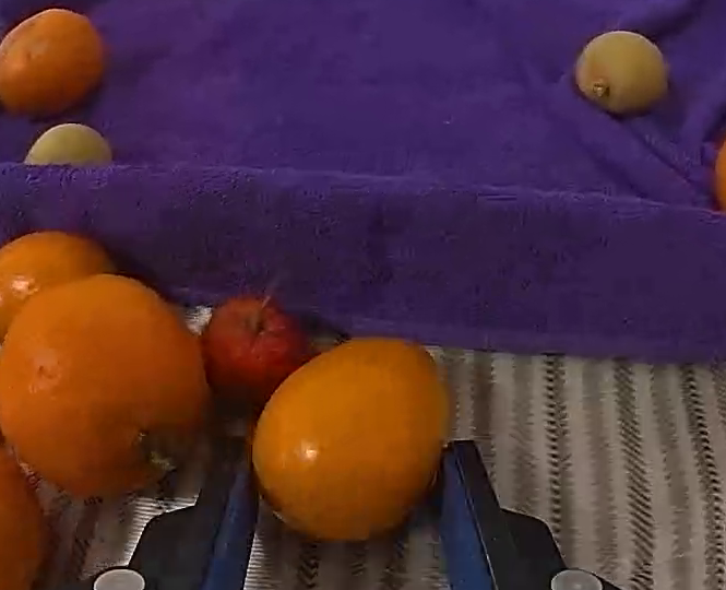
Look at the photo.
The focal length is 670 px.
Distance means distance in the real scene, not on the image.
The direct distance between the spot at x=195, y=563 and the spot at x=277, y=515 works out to three centimetres.
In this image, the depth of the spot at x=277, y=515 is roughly eleven centimetres.
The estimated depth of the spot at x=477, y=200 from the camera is twelve centimetres.
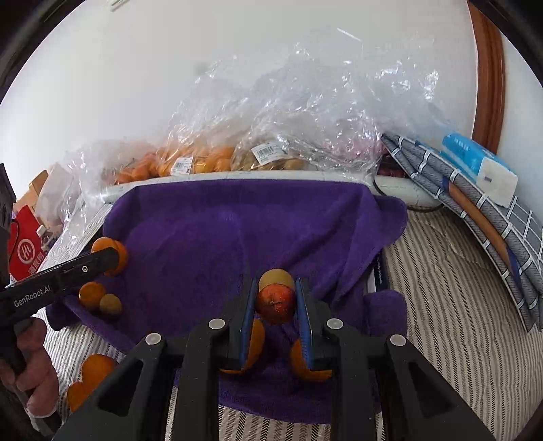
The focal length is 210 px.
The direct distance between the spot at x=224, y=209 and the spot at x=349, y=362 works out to twenty-two centimetres.
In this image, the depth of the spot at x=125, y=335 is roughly fourteen centimetres.
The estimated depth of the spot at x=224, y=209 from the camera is twenty-four centimetres.
